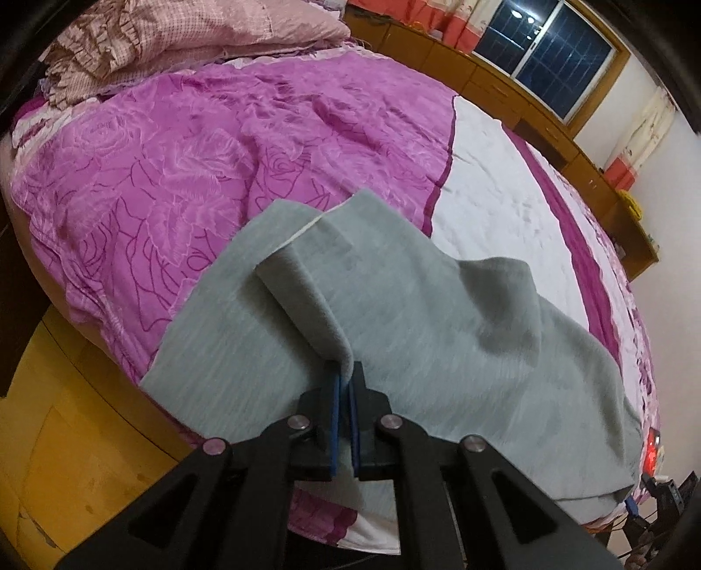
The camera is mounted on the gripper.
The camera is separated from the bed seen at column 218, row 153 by 17 centimetres.
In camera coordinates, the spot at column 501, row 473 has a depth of 5 centimetres.
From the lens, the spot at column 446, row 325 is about 15 centimetres away.
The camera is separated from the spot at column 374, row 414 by 8 centimetres.
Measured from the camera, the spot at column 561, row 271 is 29 centimetres away.
